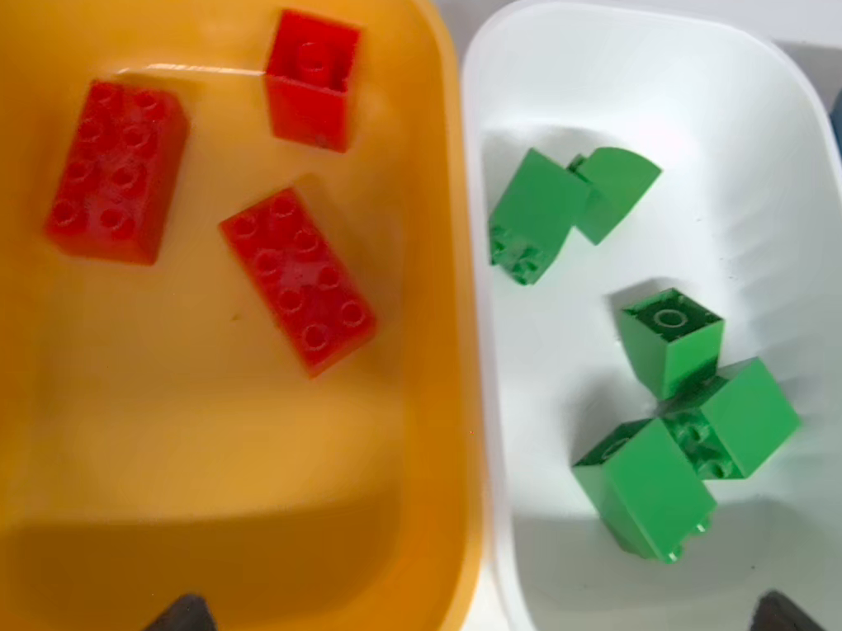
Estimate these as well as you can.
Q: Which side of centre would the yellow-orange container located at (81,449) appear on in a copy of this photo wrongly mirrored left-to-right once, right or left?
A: Right.
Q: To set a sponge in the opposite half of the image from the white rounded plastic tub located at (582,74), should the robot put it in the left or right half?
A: Left.
